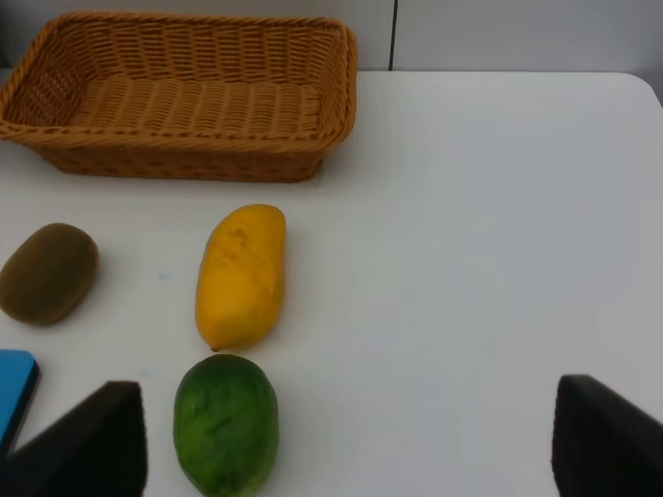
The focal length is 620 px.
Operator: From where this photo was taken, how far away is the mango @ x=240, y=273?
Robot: 40.7 centimetres from the camera.
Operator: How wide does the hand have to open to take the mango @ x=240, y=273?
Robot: About 5.8 centimetres.
